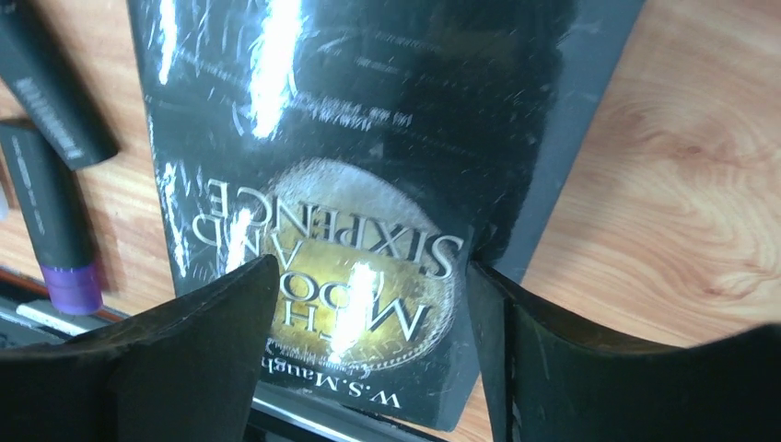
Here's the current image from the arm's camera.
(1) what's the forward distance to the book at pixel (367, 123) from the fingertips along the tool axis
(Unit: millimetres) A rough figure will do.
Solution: 25
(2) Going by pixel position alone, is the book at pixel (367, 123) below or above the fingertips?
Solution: above
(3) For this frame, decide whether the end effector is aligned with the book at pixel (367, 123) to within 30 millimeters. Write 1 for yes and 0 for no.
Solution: 0
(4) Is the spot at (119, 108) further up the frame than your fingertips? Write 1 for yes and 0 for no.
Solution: 1
